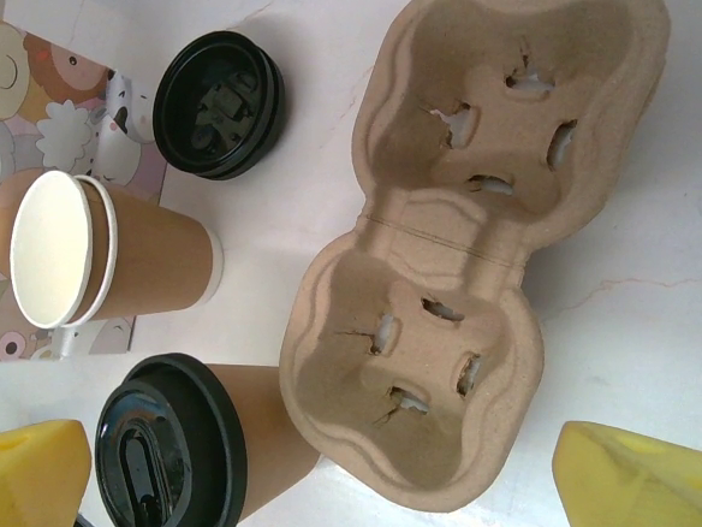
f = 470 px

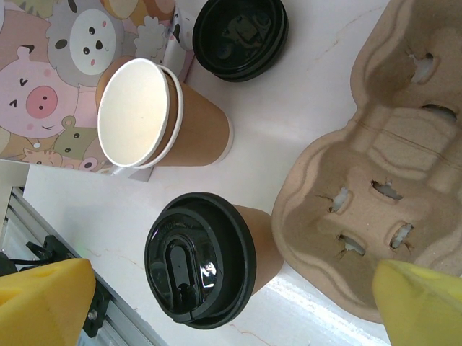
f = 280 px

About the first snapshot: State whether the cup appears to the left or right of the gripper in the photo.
left

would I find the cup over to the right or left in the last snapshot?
left

